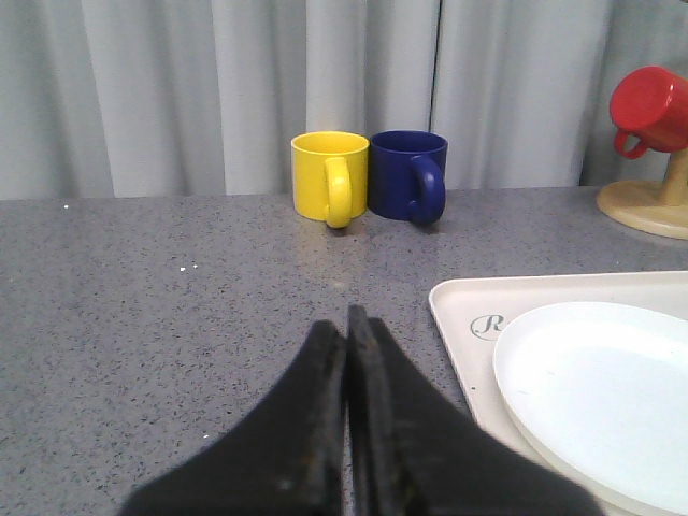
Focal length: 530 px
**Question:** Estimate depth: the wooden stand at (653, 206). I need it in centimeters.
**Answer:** 61.4 cm

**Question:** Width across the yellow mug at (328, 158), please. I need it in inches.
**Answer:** 3.3 in

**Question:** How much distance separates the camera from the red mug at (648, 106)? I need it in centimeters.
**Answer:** 51.2 cm

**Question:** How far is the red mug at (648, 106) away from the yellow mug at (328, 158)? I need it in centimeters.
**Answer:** 31.8 cm

